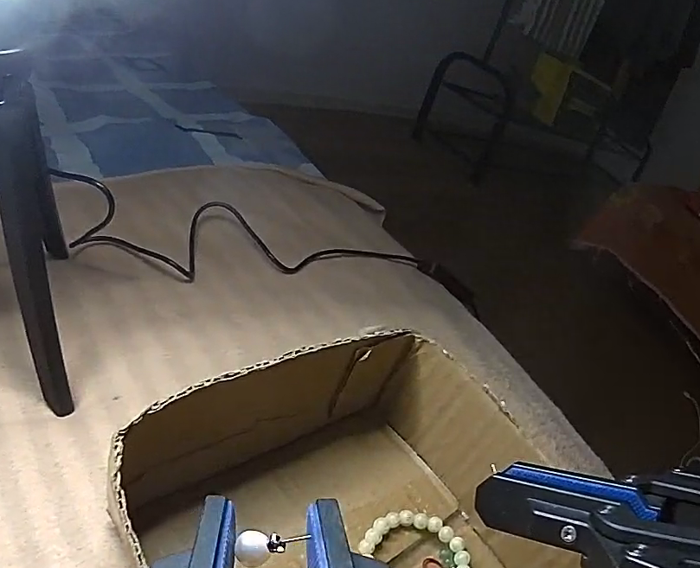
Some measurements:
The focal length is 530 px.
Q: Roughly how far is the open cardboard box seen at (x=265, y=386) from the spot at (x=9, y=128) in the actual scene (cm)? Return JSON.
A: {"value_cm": 16.0}
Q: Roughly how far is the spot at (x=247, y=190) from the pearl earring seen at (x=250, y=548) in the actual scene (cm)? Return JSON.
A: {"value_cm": 38.8}
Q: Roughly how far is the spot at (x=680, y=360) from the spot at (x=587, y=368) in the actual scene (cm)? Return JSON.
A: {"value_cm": 51.7}
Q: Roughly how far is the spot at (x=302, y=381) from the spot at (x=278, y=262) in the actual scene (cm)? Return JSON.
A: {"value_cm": 16.6}
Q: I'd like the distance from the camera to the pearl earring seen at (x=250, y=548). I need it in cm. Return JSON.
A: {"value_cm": 10.6}
